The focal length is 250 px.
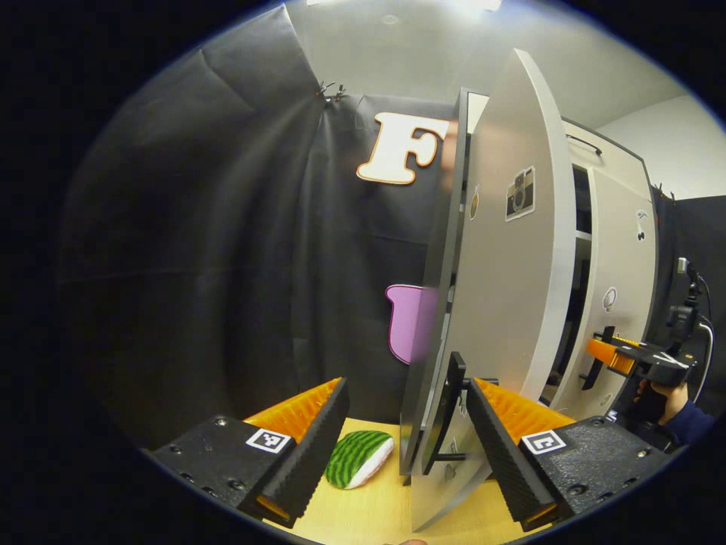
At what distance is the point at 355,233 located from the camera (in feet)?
2.165

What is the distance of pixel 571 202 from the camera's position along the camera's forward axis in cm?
8.8

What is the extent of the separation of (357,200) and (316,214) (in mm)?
124

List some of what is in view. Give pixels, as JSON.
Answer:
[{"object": "wooden floor", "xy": [365, 515]}, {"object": "watermelon-patterned cushion", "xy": [358, 458]}]

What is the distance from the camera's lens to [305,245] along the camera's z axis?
0.653 meters

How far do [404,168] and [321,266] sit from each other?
1.295 ft

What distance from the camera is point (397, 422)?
688 mm

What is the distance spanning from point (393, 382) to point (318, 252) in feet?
1.632

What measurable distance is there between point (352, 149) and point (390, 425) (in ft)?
3.362

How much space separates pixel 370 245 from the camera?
65.5 centimetres

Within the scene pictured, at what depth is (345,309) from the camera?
2.234ft

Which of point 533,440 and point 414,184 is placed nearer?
point 533,440

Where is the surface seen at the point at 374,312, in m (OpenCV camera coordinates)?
(0.031, 0.128, 0.667)

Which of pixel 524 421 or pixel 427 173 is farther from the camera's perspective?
pixel 427 173

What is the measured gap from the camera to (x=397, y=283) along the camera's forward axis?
0.651 meters

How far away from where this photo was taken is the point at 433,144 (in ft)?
1.998

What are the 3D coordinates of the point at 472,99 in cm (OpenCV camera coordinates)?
(18.4, -38.3, 31.6)

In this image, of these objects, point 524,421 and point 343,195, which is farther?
point 343,195
